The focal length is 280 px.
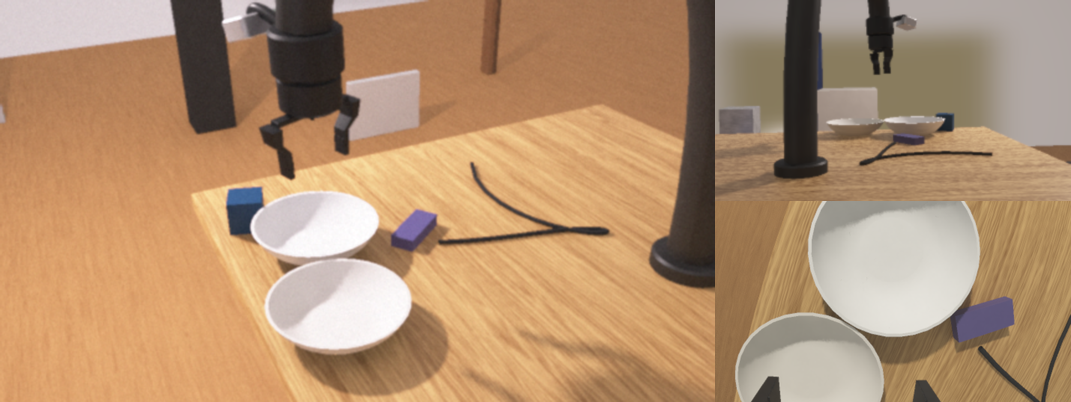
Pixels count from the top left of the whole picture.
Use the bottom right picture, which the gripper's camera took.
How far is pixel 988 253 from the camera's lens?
0.311 m

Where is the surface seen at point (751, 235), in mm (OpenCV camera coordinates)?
(-570, -284, 1022)

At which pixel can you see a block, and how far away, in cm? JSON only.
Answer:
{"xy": [982, 318], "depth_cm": 30.6}

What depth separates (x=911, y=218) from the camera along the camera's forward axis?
28.1cm

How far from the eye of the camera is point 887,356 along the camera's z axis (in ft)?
1.024

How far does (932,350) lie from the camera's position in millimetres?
321

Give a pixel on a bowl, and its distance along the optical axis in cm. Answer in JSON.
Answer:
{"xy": [812, 373], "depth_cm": 29.5}

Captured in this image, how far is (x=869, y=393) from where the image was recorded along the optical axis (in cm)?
29.3

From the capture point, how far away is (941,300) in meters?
0.284

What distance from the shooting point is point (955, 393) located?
1.122 feet

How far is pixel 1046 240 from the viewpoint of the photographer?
323mm
